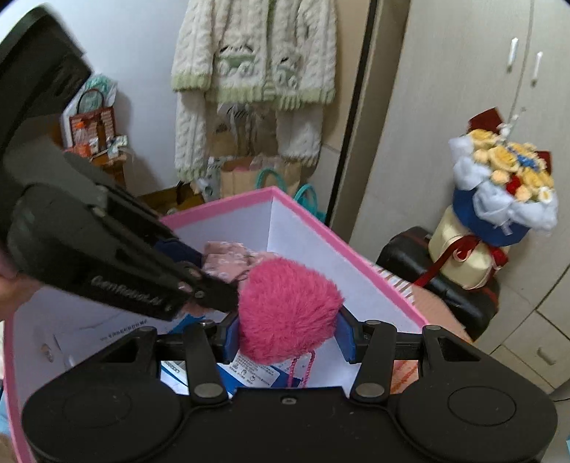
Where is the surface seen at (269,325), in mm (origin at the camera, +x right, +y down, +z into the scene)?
(-7, 42, 116)

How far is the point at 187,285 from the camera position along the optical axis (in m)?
0.115

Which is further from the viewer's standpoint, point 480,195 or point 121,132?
point 121,132

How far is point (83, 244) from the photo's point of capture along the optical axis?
0.076 meters

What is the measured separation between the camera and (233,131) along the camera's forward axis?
53.10 inches

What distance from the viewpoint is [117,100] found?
3.416 ft

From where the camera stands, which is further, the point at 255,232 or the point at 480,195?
the point at 480,195

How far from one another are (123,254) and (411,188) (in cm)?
82.2

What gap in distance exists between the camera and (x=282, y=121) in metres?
1.041

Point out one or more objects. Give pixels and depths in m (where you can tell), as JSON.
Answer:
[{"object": "fluffy pink pompom", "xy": [285, 306], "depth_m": 0.120}, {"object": "floral cloth", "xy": [230, 260], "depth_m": 0.176}, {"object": "box", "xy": [358, 255]}, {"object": "hanging knit sweater", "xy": [255, 75], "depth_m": 0.744}, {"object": "pink bead chain", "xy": [309, 368]}]

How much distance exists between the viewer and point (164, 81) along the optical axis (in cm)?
113.8

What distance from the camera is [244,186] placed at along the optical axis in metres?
1.016

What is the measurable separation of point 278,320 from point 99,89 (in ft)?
4.260

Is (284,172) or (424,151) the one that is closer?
(424,151)

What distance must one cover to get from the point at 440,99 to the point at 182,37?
75.0 centimetres

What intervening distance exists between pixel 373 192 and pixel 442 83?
43.2cm

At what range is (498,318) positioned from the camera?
0.642 meters

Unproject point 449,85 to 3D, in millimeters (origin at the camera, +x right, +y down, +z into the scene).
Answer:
(435, -401, 557)
